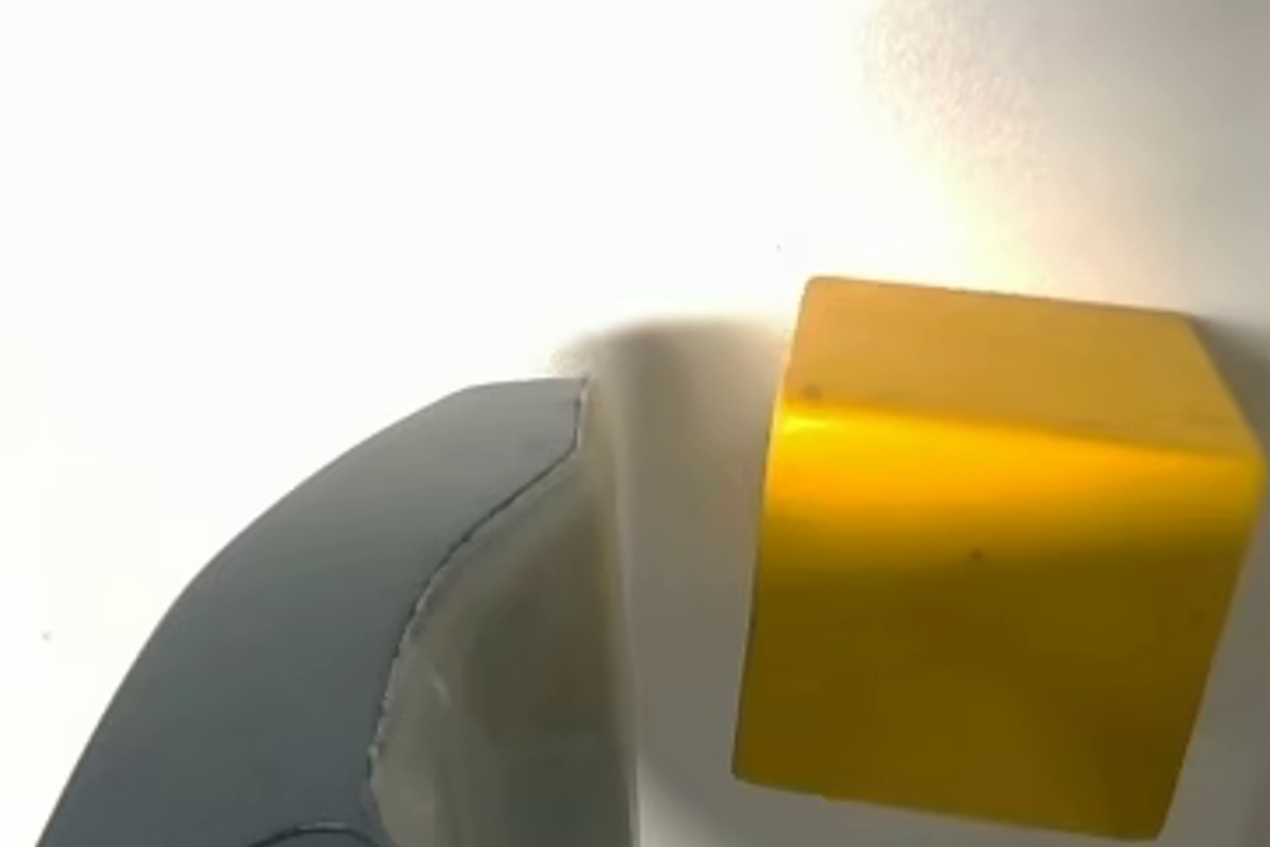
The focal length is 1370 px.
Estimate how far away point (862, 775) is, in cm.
12.2
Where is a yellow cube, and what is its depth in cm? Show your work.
Pixel: (1009, 481)
Edge pixels: (763, 520), (1233, 589)
Span in the image = sqrt((1233 - 763)^2 + (589 - 520)^2) = 475 px
Actual span: about 3.8 cm
Depth = focal length * actual span / span in the image = 1370 * 3.8 / 475 = 11.0 cm
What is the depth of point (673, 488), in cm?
16.5
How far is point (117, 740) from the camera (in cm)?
8.3
